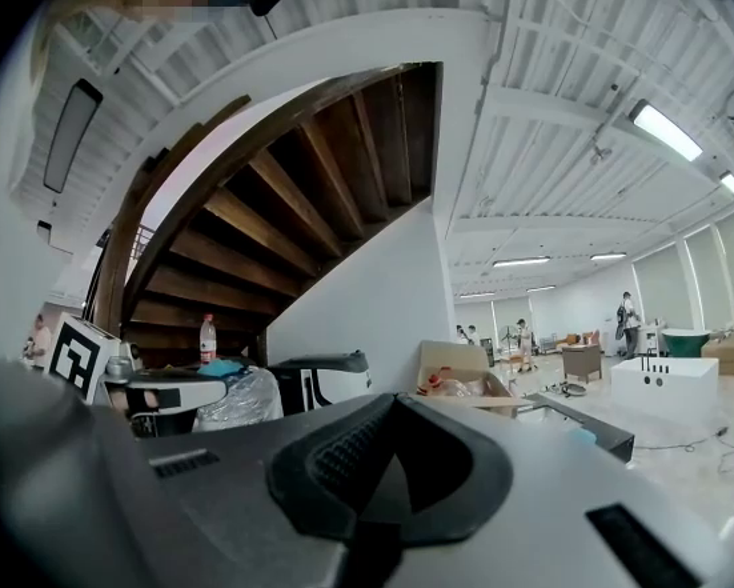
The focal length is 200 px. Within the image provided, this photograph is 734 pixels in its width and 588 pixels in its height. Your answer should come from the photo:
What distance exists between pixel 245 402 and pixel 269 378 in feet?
0.594

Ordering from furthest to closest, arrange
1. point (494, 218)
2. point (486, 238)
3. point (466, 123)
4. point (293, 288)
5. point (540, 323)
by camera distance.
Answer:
point (540, 323)
point (486, 238)
point (494, 218)
point (293, 288)
point (466, 123)

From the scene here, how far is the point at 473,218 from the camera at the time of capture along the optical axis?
2.311 m

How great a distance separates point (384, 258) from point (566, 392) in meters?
4.042

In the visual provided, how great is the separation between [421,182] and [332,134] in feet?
3.437

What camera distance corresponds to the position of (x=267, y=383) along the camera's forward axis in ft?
2.485

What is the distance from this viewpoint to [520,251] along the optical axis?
122.76 inches

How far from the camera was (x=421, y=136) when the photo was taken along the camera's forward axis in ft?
3.964

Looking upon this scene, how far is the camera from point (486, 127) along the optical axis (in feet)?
3.352

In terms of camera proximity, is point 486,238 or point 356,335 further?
point 486,238

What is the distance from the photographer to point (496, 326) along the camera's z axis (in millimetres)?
4515

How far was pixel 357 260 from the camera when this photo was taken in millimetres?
1867

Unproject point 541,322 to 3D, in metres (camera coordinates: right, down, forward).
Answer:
(4.387, 0.705, 3.967)

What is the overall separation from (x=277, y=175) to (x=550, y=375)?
224.25 inches

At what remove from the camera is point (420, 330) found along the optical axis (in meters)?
1.682

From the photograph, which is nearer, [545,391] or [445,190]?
[445,190]

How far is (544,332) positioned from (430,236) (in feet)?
15.113

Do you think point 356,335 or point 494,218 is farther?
point 494,218

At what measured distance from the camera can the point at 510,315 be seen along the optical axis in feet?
14.707

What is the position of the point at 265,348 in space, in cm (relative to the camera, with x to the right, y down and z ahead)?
(-101.2, 53.1, 189.9)

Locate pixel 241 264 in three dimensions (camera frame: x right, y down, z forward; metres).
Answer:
(-0.822, -0.191, 1.239)

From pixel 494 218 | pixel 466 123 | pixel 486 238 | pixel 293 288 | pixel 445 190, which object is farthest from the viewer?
pixel 486 238

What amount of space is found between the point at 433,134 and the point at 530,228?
2.080m
